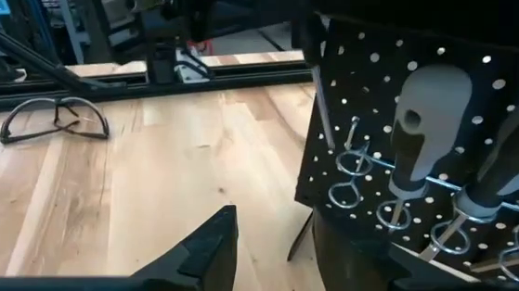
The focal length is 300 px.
(1) If you trim the photo inward from its left edge, which gets cut off first, the screwdriver handle seen at (428,127) or the dark grey-handled screwdriver seen at (512,166)?
Solution: the screwdriver handle
(2) A tight bounding box around the screwdriver handle seen at (428,127) must grow to also include the dark grey-handled screwdriver seen at (512,166). Which side edge has to be pushed outward, the right or left one?
Solution: right
